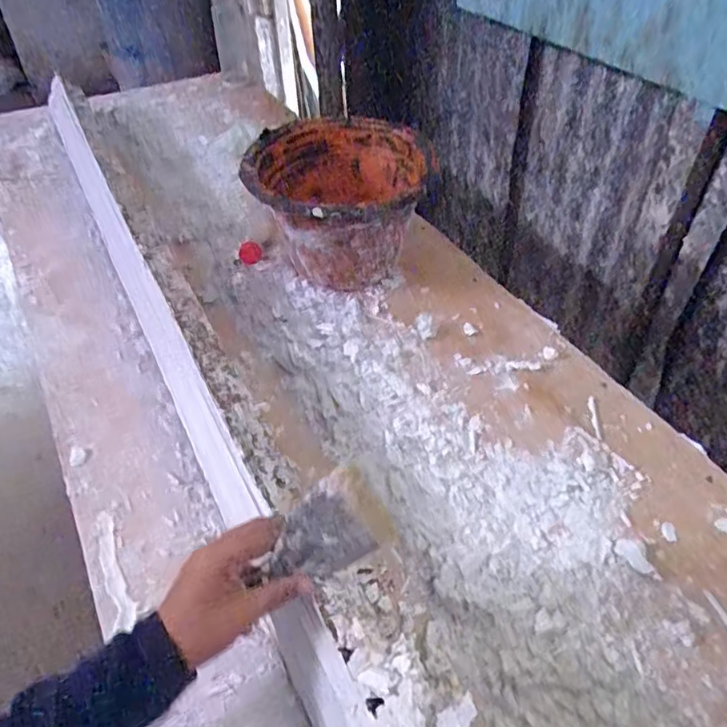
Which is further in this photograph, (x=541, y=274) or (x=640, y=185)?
(x=541, y=274)

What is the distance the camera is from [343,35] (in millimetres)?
1588

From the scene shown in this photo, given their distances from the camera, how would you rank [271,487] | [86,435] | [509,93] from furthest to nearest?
[509,93]
[86,435]
[271,487]

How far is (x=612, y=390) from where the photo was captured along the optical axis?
0.69 meters

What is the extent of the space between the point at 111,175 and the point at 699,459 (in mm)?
894

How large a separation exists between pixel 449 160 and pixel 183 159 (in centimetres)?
80.3

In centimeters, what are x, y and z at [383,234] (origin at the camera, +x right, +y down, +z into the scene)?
(2.6, -16.5, 74.3)

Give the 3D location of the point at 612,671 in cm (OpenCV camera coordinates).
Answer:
(20.1, 24.9, 46.9)

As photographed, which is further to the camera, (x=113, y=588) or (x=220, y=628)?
(x=113, y=588)

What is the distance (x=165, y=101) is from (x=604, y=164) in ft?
3.01

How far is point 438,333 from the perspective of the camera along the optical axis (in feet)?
2.45

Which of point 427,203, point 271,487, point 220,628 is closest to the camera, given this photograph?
point 220,628

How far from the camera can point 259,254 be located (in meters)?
0.83

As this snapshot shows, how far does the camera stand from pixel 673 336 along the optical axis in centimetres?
113.1

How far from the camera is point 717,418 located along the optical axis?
109.6 centimetres

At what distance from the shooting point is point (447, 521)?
56.1 cm

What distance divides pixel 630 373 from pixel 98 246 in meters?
1.05

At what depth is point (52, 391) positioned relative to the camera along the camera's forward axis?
0.69m

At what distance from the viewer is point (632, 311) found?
1171mm

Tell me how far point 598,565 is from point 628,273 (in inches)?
30.00

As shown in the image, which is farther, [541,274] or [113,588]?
[541,274]

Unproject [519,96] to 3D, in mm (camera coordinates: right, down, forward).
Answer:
(356, -610, 1328)

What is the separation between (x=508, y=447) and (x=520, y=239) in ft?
3.17
